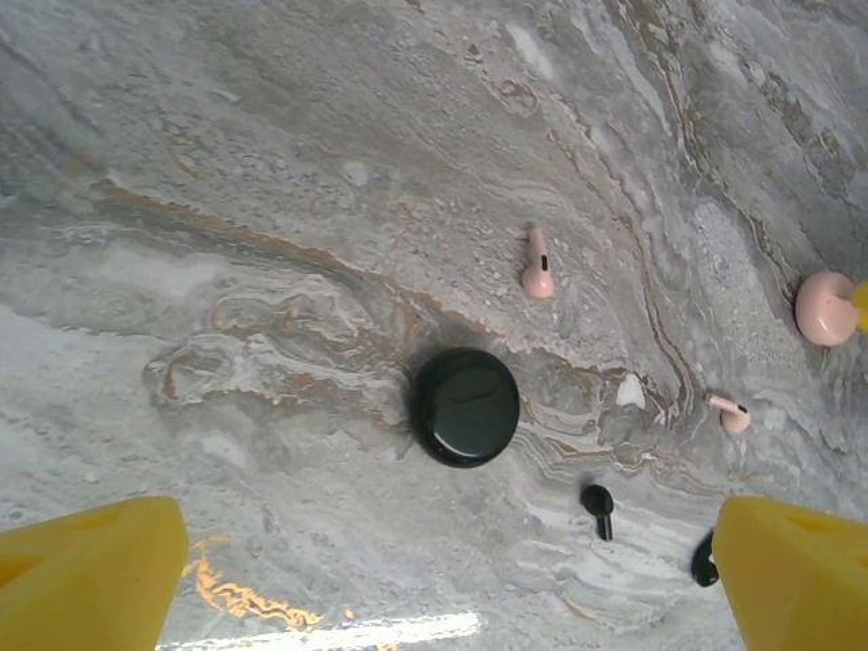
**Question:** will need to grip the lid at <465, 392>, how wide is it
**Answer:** The lid at <465, 392>: about 46mm.

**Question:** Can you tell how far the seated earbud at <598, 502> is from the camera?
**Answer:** Approximately 259mm.

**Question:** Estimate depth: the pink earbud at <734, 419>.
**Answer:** Depth: 313mm.

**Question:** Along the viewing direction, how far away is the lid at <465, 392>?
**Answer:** The camera is 211mm from the lid at <465, 392>.

